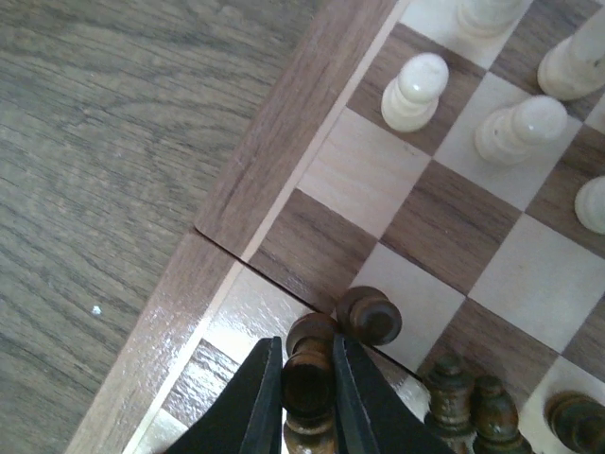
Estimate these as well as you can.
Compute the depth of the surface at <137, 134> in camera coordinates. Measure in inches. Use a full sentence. The distance between the lens and the surface at <137, 134> is 6.0 in.
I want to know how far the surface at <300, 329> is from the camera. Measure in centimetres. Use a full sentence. The depth of the surface at <300, 329> is 10.4 cm.
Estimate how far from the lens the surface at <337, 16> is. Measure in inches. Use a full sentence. The surface at <337, 16> lies at roughly 4.5 in from the camera.
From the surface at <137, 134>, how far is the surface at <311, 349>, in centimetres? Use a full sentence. As the crow flies, the surface at <137, 134> to the surface at <311, 349> is 11.6 cm.
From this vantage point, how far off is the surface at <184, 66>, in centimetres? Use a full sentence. The estimated depth of the surface at <184, 66> from the camera is 14.9 cm.
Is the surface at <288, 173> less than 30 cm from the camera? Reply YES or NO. YES
